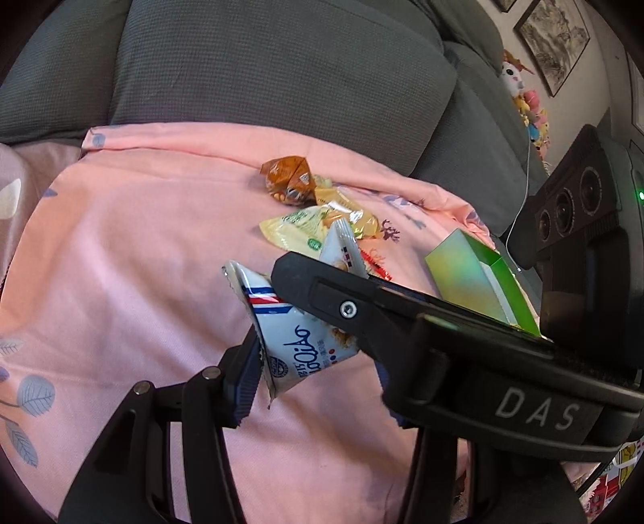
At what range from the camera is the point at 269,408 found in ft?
0.469

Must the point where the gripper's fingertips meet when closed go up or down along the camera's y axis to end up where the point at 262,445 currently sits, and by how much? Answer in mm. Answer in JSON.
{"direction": "down", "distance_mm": 80}

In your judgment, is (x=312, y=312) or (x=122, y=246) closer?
(x=312, y=312)

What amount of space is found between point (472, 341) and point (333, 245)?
0.090m

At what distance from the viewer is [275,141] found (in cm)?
34.1

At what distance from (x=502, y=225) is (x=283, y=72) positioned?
37.50 inches

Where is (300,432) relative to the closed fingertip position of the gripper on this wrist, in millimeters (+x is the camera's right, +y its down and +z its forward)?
(-15, 79, 9)

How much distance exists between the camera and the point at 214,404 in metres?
0.064

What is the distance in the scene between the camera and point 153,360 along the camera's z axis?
0.429 ft

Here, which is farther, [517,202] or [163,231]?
[517,202]

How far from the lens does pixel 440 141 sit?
51.7cm

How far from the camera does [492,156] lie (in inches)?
21.83

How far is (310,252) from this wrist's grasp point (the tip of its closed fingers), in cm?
11.1

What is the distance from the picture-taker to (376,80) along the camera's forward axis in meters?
0.341

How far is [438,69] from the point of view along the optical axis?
0.362 metres

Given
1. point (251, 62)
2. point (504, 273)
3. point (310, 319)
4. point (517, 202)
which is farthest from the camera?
point (517, 202)

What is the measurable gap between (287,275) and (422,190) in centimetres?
48.0

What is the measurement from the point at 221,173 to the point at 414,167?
47.5 centimetres

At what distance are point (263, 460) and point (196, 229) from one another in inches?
8.24

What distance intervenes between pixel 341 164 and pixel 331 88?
0.135m

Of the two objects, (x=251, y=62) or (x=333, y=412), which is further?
(x=251, y=62)

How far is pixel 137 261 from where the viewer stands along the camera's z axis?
169mm

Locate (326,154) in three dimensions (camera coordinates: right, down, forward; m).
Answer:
(0.007, -0.180, 0.379)

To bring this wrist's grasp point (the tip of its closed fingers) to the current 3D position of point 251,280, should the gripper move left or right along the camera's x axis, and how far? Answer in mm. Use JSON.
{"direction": "left", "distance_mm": 27}

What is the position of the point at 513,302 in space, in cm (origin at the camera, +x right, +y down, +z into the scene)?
(36.0, 7.2, 36.0)

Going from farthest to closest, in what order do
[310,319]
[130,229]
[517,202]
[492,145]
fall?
[517,202] > [492,145] > [130,229] > [310,319]

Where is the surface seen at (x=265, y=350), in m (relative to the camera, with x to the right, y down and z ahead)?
(-0.024, 0.036, 0.099)
